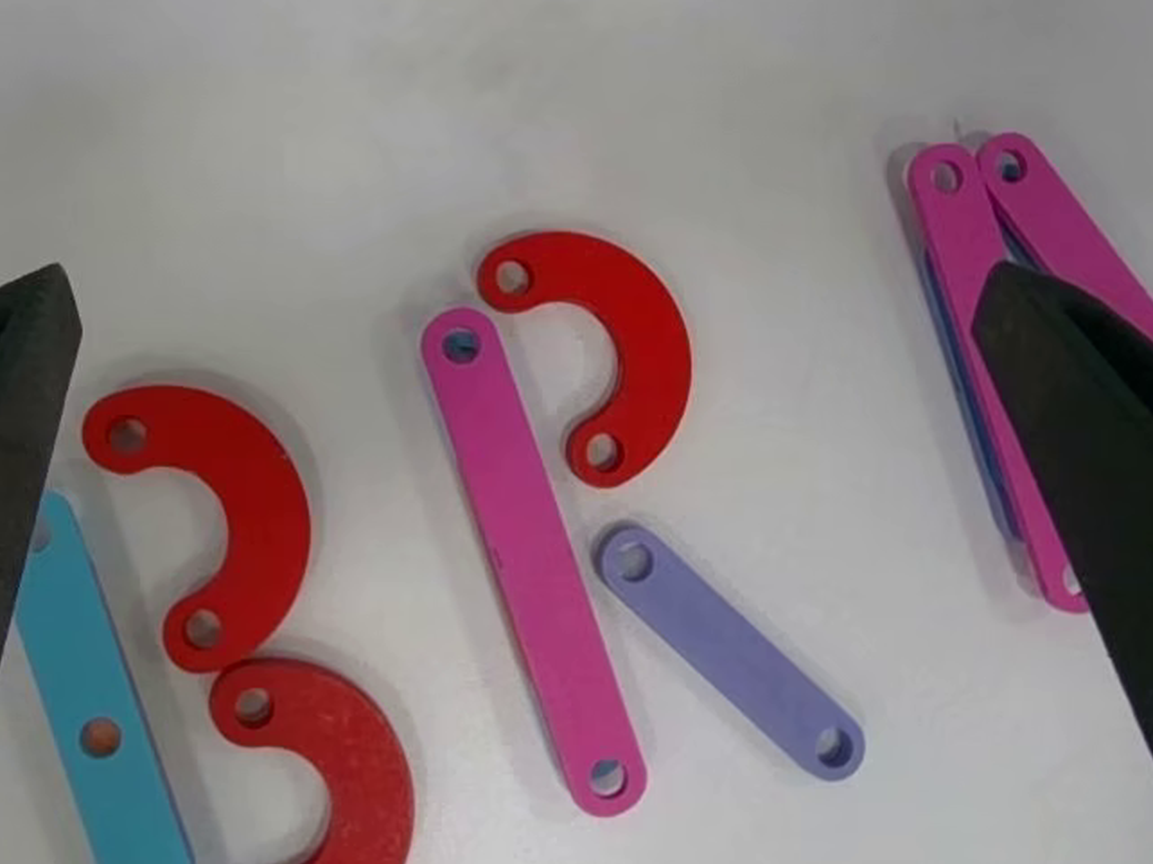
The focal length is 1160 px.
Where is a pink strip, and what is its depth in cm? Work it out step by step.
Location: (476, 396)
Edge pixels: (448, 310), (617, 813)
Span in pixels = sqrt((617 - 448)^2 + (813 - 310)^2) = 531 px
True span ≈ 13.1 cm
Distance = focal length * true span / span in pixels = 1160 * 13.1 / 531 = 28.6 cm
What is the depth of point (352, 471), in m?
0.295
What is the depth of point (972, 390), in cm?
31.4
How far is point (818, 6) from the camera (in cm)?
32.6
